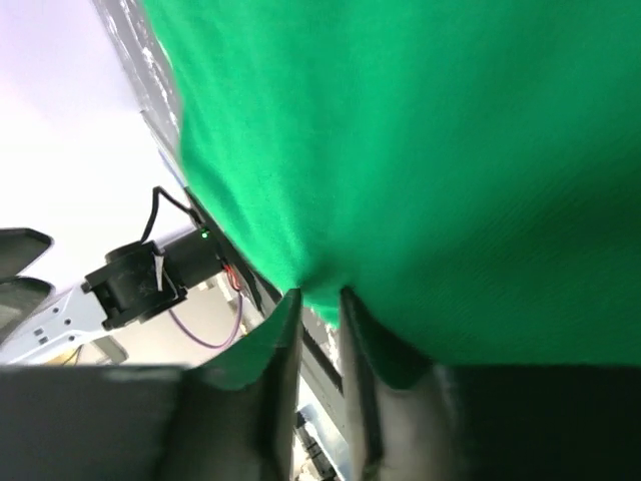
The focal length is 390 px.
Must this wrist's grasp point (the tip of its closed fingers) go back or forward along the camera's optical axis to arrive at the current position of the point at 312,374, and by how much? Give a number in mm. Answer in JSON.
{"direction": "forward", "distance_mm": 243}

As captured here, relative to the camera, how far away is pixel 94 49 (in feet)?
1.801

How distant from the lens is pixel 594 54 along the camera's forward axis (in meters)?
0.051

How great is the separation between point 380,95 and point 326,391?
1.117 ft

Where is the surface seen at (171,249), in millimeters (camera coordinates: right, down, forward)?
(-183, 5, 469)

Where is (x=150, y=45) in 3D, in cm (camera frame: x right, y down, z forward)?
(-13.5, -15.5, 30.2)

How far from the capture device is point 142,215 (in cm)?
77.7

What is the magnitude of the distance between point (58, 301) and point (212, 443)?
1.527ft

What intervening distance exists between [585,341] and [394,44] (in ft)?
0.220

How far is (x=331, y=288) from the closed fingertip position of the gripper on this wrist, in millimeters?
9

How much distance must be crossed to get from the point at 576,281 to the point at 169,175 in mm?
775

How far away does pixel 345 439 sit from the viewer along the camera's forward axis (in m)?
0.410

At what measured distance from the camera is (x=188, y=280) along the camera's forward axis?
1.563ft

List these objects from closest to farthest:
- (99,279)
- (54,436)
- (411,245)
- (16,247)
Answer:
(54,436)
(411,245)
(16,247)
(99,279)

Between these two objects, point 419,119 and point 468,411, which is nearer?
point 468,411

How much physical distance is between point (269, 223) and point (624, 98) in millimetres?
116

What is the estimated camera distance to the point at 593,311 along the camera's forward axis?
69mm

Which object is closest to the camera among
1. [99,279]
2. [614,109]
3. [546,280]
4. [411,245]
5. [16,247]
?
[614,109]

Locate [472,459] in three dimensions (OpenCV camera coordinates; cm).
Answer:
(1.1, 1.6, 2.9)

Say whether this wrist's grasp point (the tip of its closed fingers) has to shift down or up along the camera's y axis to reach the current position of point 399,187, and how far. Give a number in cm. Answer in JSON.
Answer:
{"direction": "up", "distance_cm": 3.3}

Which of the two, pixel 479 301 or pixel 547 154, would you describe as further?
pixel 479 301

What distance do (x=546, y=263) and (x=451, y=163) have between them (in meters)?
0.026

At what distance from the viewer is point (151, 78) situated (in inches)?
14.56

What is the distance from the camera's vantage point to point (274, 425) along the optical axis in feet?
0.231

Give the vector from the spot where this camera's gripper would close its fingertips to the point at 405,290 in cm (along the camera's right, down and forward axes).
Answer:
(2.4, -0.7, -4.1)

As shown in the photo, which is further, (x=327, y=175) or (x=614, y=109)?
(x=327, y=175)

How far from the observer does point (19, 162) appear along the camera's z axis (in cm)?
59.3
